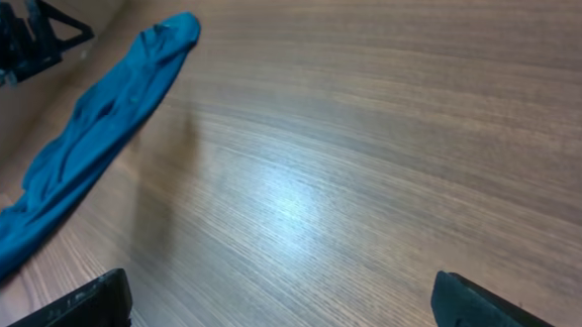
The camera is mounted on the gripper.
Camera distance of point <202, 76>? 21.2 inches.
Tell me which of point <11, 121> and point <62, 310> is more distant from the lens. Point <11, 121>.
What's the camera's distance to point <440, 295>? 3.6 inches.
